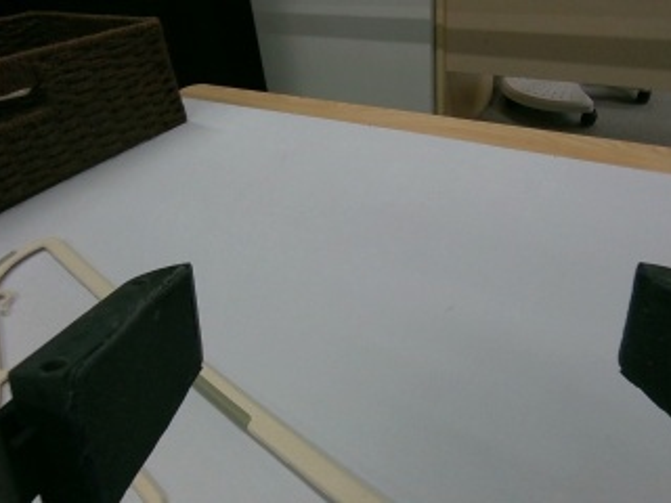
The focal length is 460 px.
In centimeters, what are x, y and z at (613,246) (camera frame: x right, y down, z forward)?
(19.3, -0.4, 30.2)

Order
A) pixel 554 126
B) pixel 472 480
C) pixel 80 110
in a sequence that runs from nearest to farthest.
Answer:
pixel 472 480 < pixel 80 110 < pixel 554 126

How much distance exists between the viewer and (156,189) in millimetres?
454

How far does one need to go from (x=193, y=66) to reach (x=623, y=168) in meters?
1.46

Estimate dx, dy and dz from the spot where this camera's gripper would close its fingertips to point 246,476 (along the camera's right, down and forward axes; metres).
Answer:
(-0.058, 0.099, 0.105)

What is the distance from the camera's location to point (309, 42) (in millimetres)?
1663

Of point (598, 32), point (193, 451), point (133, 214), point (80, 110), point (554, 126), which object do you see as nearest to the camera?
point (193, 451)

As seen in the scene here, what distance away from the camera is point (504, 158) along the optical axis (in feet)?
1.36

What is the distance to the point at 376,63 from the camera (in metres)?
1.57

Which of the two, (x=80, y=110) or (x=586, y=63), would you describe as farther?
(x=586, y=63)

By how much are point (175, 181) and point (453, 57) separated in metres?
1.28

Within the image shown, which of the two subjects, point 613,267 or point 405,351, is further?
point 613,267

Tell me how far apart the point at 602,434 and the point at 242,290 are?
0.23m

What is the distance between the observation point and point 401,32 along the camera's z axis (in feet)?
4.79

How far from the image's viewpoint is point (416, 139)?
0.47 metres

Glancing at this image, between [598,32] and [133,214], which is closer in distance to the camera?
[133,214]

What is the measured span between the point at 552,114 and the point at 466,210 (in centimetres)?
173.4

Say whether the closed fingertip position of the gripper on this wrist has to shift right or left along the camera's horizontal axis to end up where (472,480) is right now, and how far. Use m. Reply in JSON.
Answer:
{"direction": "right", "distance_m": 0.044}

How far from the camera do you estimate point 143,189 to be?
0.46 m

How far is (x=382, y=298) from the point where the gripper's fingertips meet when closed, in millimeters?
187

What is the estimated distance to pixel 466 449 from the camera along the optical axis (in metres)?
0.21

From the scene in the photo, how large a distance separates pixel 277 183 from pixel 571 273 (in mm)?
266

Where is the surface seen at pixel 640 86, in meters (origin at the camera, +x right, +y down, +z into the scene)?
(0.853, -0.461, 1.206)

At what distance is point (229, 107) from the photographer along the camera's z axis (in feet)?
2.00

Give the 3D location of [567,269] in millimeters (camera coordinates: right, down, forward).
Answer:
(154, 12, 291)

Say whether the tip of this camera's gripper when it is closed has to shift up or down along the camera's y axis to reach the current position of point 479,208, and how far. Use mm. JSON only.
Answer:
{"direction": "up", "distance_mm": 41}

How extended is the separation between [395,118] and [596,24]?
1000 mm
